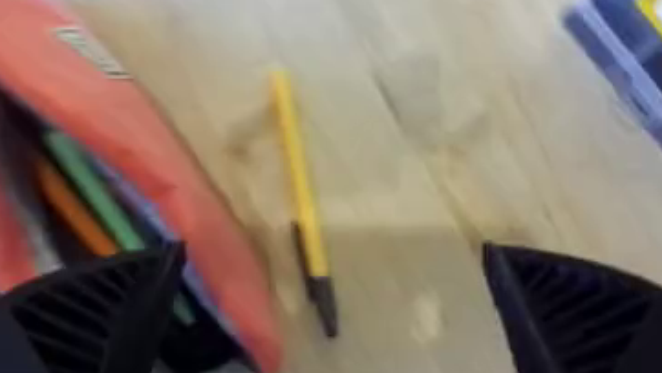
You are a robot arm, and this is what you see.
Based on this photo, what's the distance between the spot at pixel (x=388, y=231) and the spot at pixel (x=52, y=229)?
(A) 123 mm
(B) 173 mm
B
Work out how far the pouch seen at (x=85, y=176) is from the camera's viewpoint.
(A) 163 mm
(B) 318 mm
B
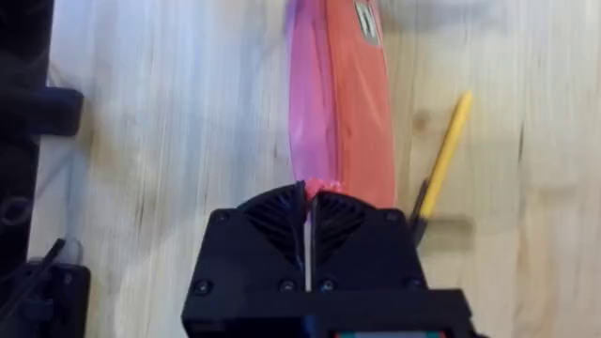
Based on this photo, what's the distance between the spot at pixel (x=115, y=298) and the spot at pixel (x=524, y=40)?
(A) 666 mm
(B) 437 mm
B
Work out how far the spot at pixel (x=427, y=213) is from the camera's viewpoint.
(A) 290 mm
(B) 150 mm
A
